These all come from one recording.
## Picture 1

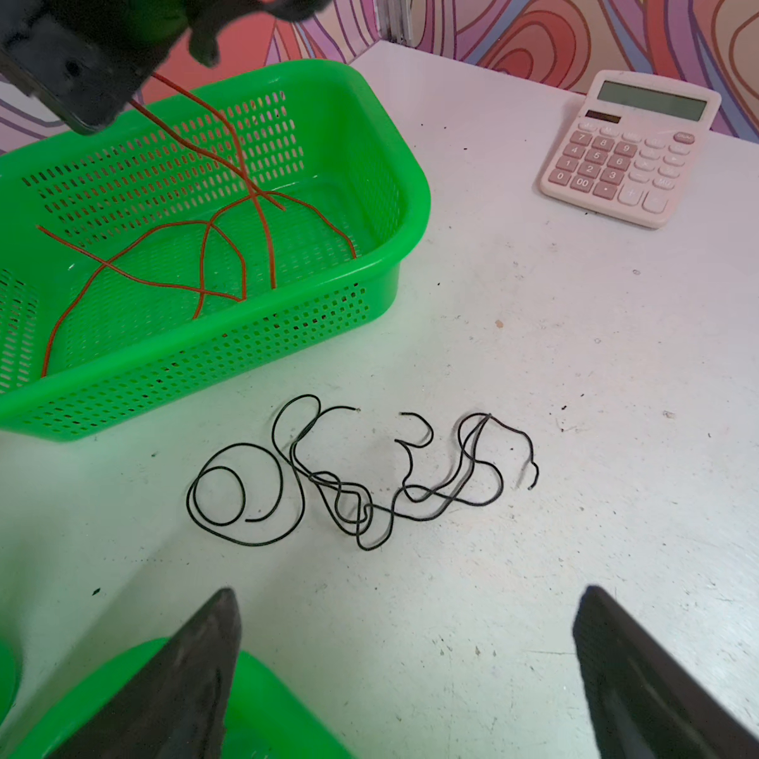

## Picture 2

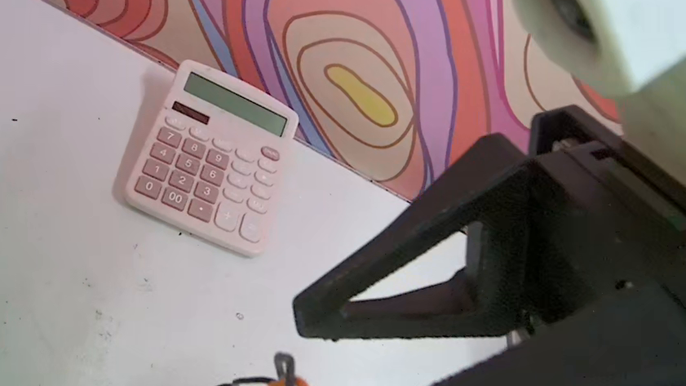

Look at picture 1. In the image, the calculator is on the right.
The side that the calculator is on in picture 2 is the left.
